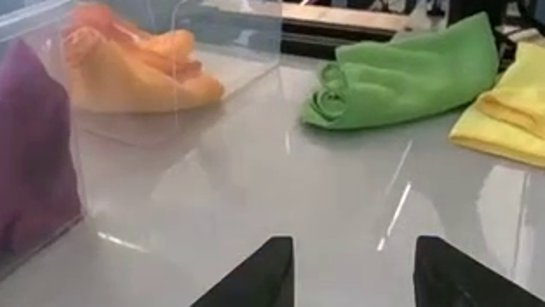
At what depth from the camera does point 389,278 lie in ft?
1.099

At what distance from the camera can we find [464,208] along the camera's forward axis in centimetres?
39.0

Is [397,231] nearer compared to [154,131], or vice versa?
[397,231]

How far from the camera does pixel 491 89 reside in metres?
0.483

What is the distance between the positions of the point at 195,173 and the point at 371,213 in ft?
0.469

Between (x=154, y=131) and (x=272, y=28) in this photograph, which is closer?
(x=154, y=131)

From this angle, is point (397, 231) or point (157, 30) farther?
point (157, 30)

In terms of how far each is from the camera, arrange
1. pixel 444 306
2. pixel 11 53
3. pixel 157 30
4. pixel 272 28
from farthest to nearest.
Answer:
pixel 272 28 > pixel 157 30 > pixel 11 53 > pixel 444 306

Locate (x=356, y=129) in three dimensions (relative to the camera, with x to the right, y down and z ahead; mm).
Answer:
(74, -20, 492)

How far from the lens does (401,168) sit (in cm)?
43.6

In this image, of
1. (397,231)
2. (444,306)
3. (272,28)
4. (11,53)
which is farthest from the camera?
(272,28)

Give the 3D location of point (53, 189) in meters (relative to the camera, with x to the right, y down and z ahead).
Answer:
(-0.141, 0.023, 0.373)

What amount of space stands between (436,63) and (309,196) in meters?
0.197

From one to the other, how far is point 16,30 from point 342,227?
0.227 m

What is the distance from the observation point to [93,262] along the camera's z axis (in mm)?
363

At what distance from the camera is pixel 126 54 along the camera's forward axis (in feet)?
1.485

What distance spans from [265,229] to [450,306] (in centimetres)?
30.2

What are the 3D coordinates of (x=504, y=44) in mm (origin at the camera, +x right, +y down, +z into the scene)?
(237, -111, 564)

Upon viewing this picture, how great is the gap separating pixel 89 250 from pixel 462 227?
0.247 metres

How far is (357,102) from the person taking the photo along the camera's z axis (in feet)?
1.567

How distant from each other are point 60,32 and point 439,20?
1.531ft

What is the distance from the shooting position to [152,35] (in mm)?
440

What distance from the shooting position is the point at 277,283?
0.270 feet
